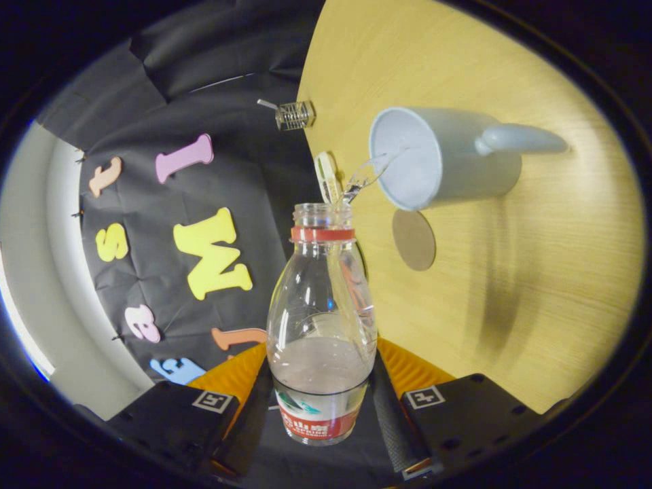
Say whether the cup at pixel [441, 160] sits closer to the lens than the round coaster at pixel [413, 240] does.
yes
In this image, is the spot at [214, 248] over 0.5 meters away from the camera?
yes
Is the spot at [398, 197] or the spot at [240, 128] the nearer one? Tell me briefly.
the spot at [398, 197]
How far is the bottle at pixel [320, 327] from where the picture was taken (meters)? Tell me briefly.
Somewhere near 0.094 meters.
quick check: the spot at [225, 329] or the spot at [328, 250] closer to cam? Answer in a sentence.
That's the spot at [328, 250].
